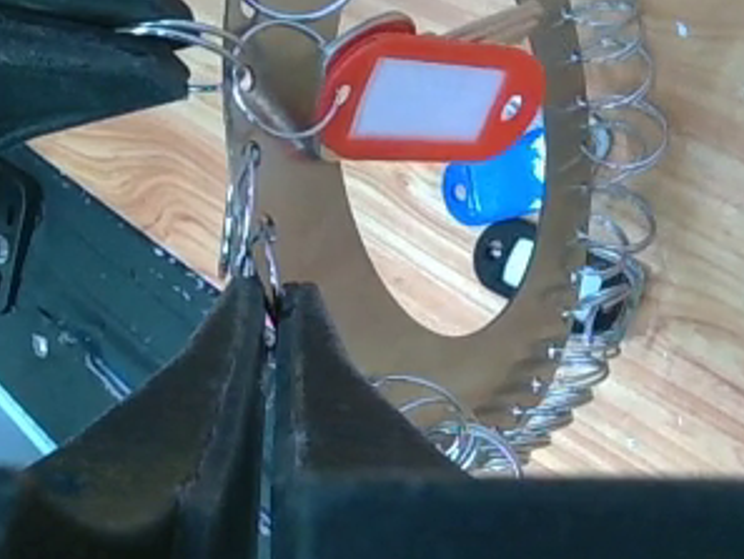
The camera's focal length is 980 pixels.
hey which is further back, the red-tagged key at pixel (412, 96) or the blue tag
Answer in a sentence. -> Out of the red-tagged key at pixel (412, 96) and the blue tag, the one further from the camera is the blue tag.
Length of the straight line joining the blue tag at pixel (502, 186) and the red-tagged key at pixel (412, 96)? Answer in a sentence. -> The distance from the blue tag at pixel (502, 186) to the red-tagged key at pixel (412, 96) is 9 cm.
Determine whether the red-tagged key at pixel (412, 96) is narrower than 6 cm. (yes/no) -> yes
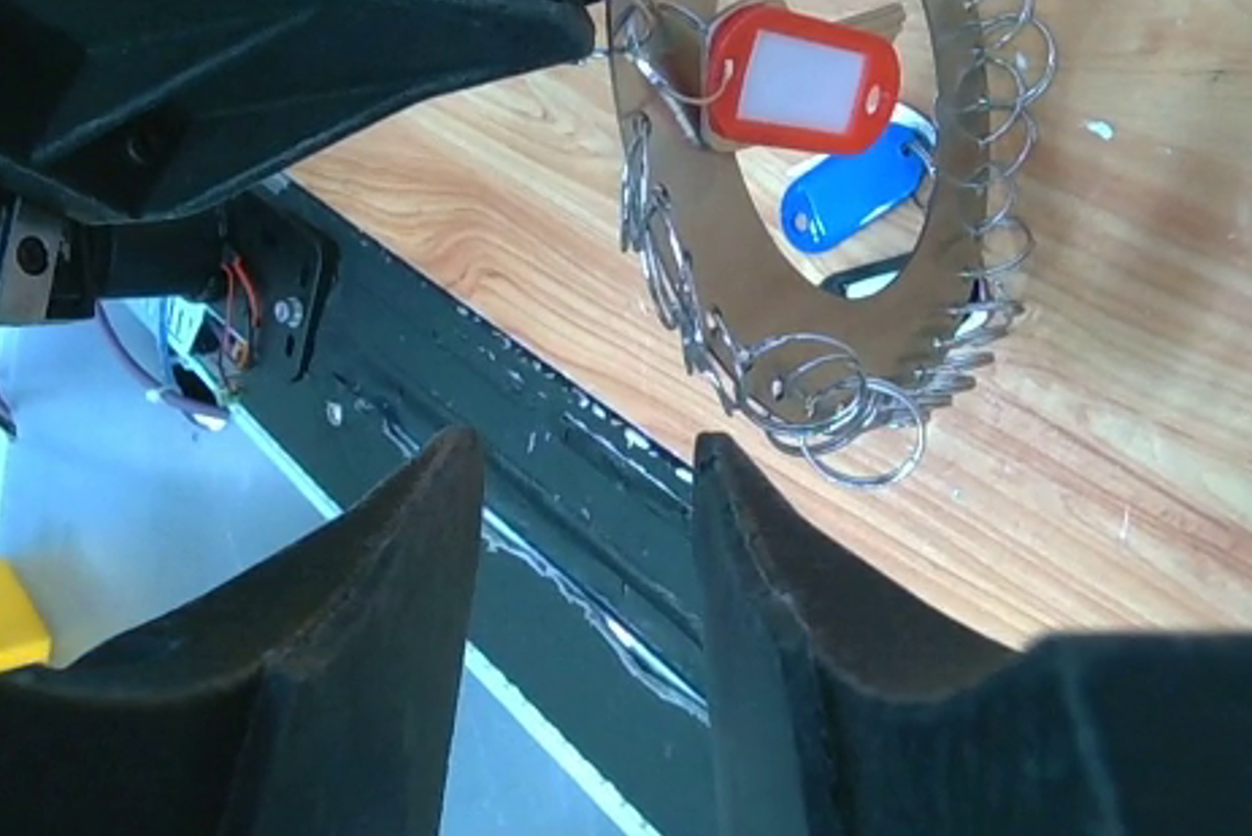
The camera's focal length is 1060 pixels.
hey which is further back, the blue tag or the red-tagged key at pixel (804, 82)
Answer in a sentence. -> Out of the blue tag and the red-tagged key at pixel (804, 82), the one further from the camera is the blue tag.
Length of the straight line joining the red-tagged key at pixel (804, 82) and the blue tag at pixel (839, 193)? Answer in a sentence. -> The distance from the red-tagged key at pixel (804, 82) to the blue tag at pixel (839, 193) is 12 cm.
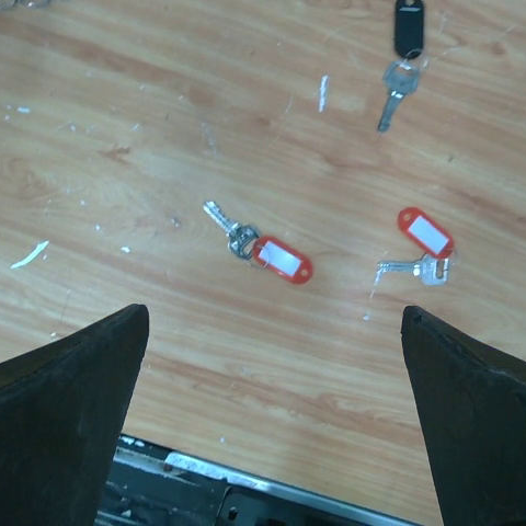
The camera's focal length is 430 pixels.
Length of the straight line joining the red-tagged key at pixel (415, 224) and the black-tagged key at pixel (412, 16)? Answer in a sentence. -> The distance from the red-tagged key at pixel (415, 224) to the black-tagged key at pixel (412, 16) is 15 cm.
